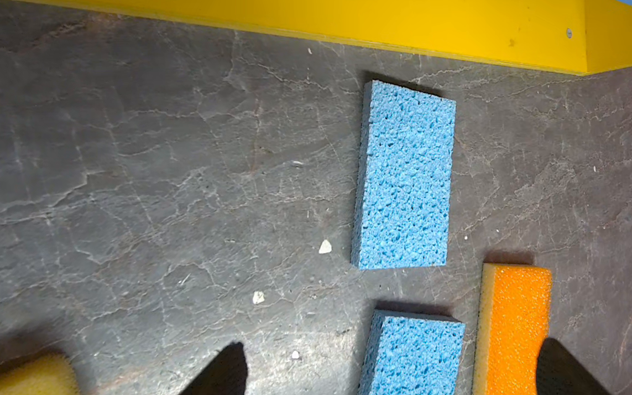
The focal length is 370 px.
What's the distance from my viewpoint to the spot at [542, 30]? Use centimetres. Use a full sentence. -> Seen from the camera, the spot at [542, 30] lies at a depth of 30.5 cm.
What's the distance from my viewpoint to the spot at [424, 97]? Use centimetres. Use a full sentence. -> Seen from the camera, the spot at [424, 97] lies at a depth of 25.9 cm.
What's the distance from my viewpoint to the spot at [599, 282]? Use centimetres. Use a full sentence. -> Seen from the camera, the spot at [599, 282] lies at a depth of 37.5 cm.
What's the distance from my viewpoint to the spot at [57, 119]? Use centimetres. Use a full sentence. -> Seen from the camera, the spot at [57, 119] lies at a depth of 20.4 cm.
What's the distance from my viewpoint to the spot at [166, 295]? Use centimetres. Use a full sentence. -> Seen from the camera, the spot at [166, 295] lies at a depth of 22.7 cm.
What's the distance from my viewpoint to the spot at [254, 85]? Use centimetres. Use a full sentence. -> Seen from the camera, the spot at [254, 85] lies at a depth of 23.3 cm.
